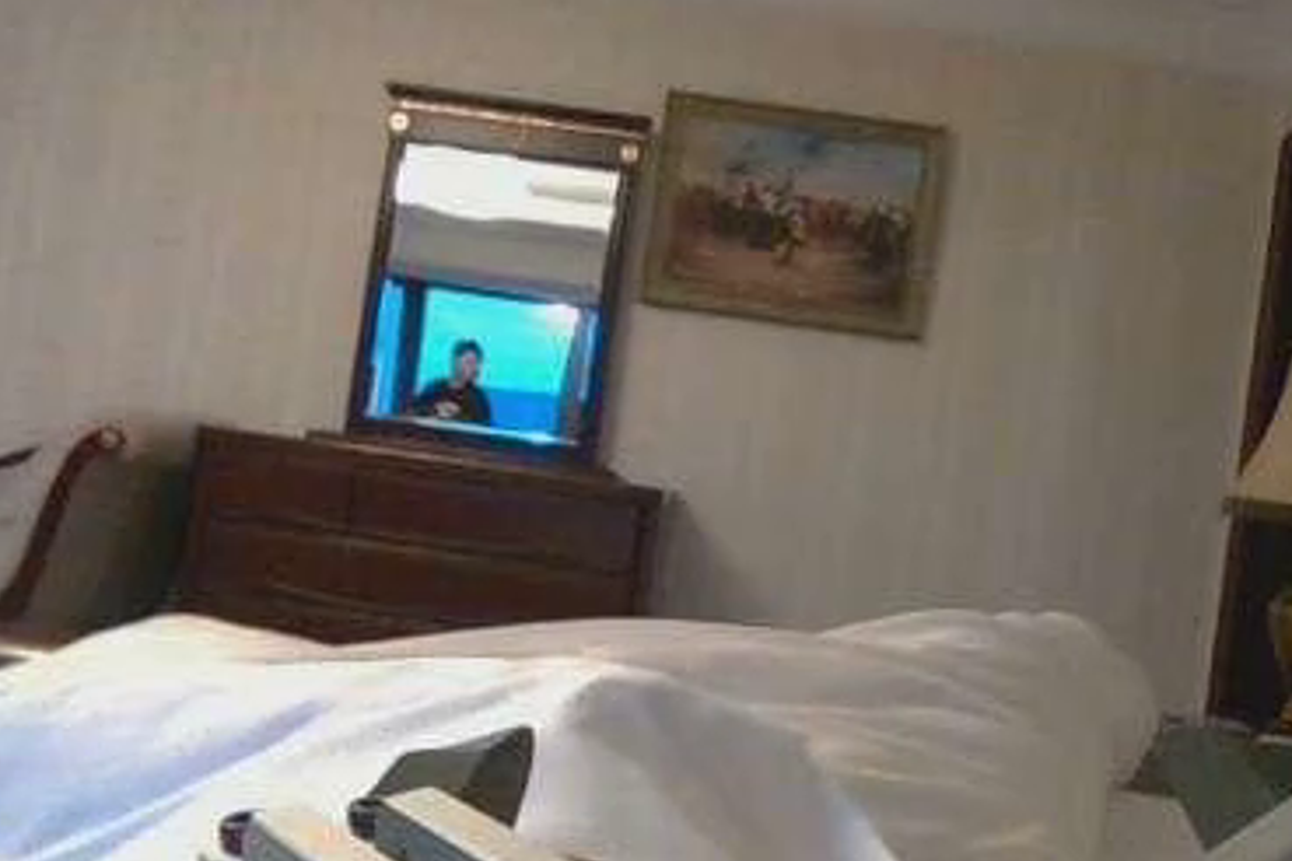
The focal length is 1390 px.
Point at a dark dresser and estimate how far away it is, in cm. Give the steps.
Position in the image: (330, 540)
Edges: (191, 523), (651, 574)
Apparent size = sqrt((651 - 191)**2 + (574 - 523)**2) = 463 px
True size ~ 111.5 cm
Depth = focal length * true size / apparent size = 1390 * 111.5 / 463 = 334.7 cm
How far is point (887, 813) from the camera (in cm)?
84.5
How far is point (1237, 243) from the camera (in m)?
3.824
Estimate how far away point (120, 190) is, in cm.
380.7
